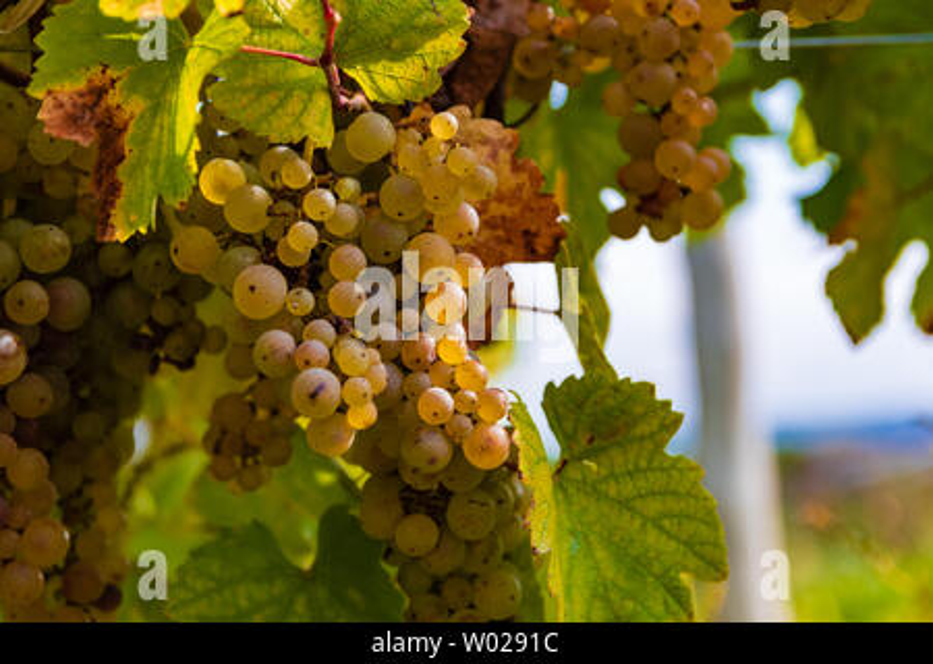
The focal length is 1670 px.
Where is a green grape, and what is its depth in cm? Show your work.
Position in the image: (67, 303)
Edge pixels: (65, 277), (69, 330)
Size in the image = sqrt((69 - 65)^2 + (330 - 277)^2) = 53 px
Physical size ≈ 1.6 cm
Distance = focal length * physical size / size in the image = 1670 * 1.6 / 53 = 50.4 cm
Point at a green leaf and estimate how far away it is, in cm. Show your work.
Position in the image: (618, 505)
Edge pixels: (575, 378), (656, 619)
Size in the image = sqrt((656 - 575)^2 + (619 - 378)^2) = 254 px
Physical size ≈ 7.6 cm
Distance = focal length * physical size / size in the image = 1670 * 7.6 / 254 = 50.0 cm
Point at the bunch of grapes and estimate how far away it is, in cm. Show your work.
Position in the image: (380, 362)
Edge pixels: (285, 146), (467, 615)
Size in the image = sqrt((467 - 285)^2 + (615 - 146)^2) = 503 px
Physical size ≈ 13.7 cm
Distance = focal length * physical size / size in the image = 1670 * 13.7 / 503 = 45.5 cm
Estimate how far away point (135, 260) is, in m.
0.50
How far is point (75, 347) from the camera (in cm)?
50.1
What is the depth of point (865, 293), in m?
0.66
